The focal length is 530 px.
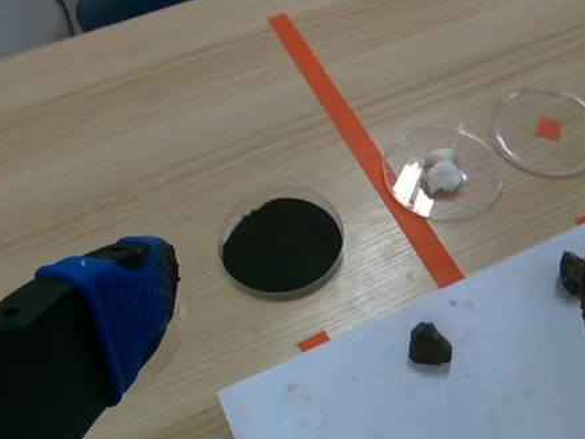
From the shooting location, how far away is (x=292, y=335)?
1.098ft

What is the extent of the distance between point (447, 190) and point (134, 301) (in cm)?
32.0

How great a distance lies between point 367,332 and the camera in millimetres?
330

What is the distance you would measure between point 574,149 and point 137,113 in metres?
0.36

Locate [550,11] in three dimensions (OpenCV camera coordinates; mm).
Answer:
(245, -197, 495)

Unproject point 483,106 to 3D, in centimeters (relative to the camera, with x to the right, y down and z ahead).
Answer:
(15.9, -9.4, 43.4)

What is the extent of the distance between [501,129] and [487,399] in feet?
0.73

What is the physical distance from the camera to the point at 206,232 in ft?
1.27

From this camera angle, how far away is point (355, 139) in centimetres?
42.5

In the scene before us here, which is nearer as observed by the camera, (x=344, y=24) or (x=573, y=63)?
(x=573, y=63)

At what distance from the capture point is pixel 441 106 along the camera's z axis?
1.434 feet

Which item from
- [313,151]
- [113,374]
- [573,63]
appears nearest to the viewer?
[113,374]

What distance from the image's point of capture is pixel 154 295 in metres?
0.10

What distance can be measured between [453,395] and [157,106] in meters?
0.33

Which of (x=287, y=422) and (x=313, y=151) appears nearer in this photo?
(x=287, y=422)

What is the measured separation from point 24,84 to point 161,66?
121mm

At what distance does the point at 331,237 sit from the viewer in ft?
1.21

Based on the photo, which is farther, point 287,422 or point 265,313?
point 265,313

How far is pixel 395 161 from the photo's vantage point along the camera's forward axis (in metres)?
0.41

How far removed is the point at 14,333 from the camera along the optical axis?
0.07 m

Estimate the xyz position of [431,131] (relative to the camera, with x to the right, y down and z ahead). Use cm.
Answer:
(11.2, -7.0, 42.2)

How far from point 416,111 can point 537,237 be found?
0.14m

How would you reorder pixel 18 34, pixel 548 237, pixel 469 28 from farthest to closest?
pixel 18 34 → pixel 469 28 → pixel 548 237
